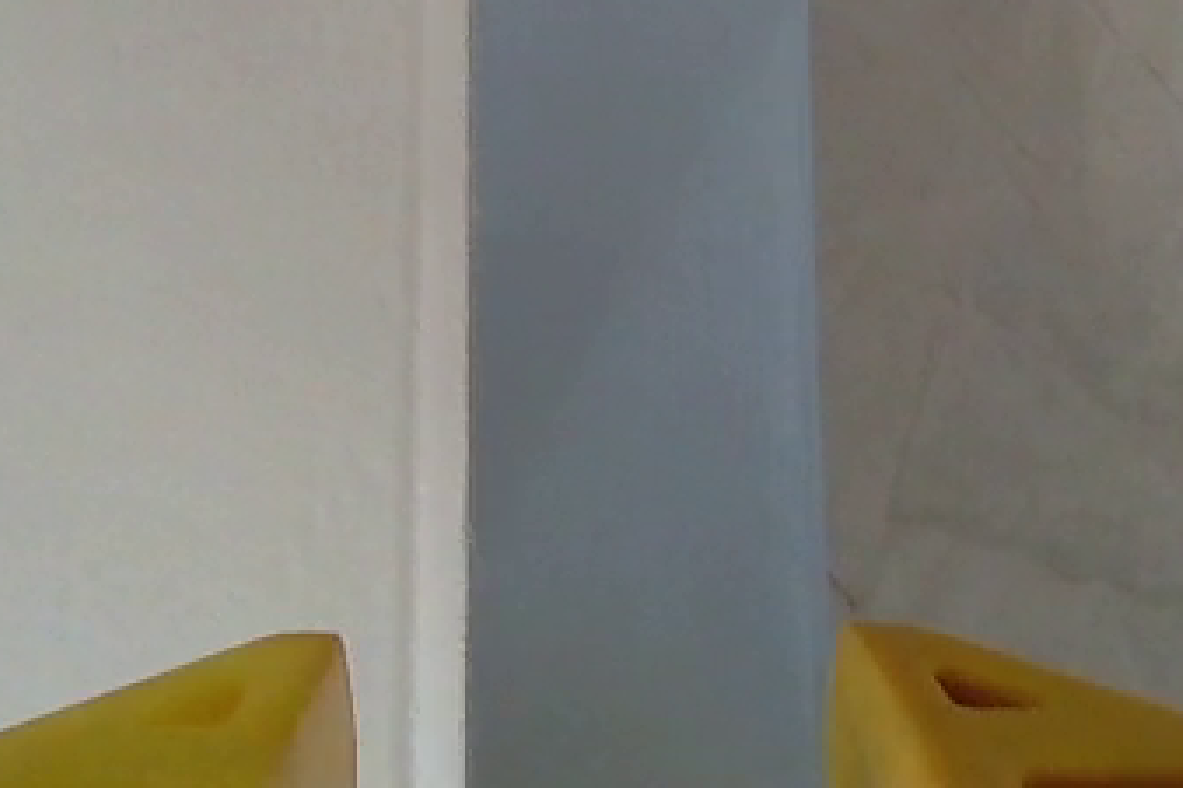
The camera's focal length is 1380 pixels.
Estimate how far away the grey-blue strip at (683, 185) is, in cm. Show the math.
Real size: about 2.7 cm
Opposite edges: (477, 185), (806, 185)
Size in pixels = 806 - 477 = 329 px
Distance = focal length * real size / size in pixels = 1380 * 2.7 / 329 = 11.3 cm
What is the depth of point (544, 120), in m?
0.115
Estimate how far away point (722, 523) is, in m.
0.109
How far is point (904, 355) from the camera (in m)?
0.248
